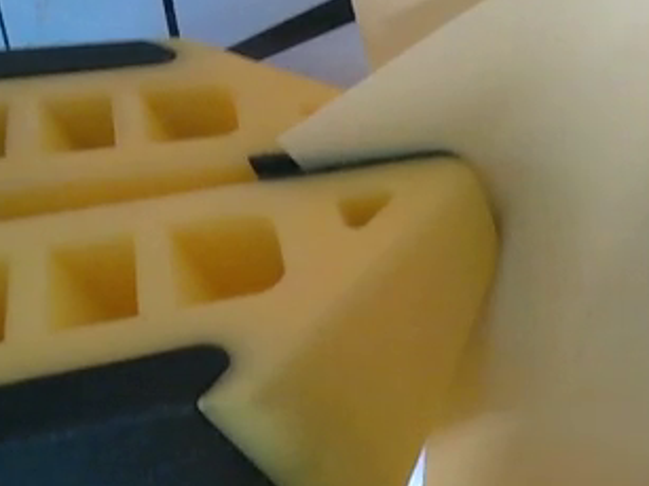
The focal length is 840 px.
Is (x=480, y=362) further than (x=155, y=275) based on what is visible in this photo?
Yes

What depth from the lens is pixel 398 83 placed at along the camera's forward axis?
0.083 meters

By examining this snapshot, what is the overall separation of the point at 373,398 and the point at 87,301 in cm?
2.8

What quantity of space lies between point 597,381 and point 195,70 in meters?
0.056

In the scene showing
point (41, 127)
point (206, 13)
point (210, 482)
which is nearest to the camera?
point (210, 482)

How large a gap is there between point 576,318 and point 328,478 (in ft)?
0.103

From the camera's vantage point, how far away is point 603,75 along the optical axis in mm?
78

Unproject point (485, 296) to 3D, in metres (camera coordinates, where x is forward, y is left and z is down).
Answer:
(0.096, -0.019, 0.006)

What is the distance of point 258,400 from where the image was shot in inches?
2.53

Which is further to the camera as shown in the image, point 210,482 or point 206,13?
point 206,13

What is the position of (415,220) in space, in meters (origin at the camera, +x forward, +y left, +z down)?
(0.079, -0.009, -0.002)

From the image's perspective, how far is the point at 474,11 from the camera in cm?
8.0

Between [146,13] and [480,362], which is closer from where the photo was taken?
[480,362]

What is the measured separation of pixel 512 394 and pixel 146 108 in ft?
0.172

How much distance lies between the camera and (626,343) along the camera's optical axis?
0.267ft

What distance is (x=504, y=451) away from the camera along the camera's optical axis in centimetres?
10.0

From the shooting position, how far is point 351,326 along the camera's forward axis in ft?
0.236

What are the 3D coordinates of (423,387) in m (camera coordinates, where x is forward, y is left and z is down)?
(0.084, -0.010, 0.015)

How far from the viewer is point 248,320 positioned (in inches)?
2.73

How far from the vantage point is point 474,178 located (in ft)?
0.282

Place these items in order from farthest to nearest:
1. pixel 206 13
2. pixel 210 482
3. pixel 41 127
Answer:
pixel 206 13 > pixel 41 127 > pixel 210 482

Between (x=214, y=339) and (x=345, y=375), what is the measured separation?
1.2cm
